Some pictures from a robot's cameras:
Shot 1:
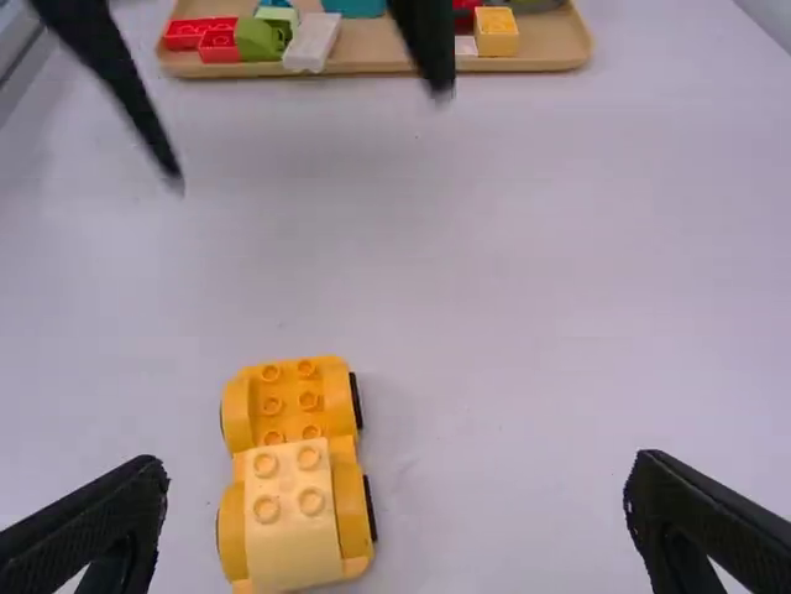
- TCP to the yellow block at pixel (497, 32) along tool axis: 38.7 centimetres.
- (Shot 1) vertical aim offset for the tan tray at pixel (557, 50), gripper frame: Up 8.7 centimetres.
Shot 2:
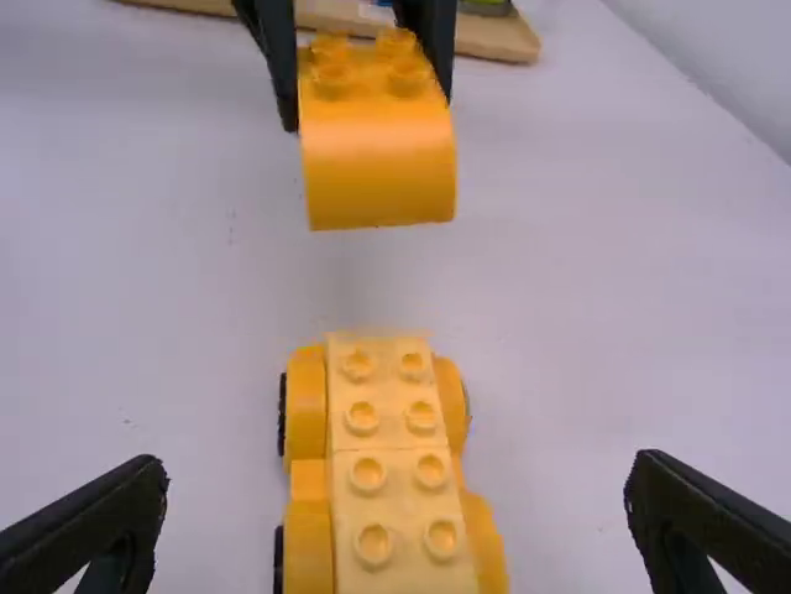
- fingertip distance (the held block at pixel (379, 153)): 6.4 centimetres.
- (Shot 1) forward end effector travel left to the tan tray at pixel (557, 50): 41.1 centimetres.
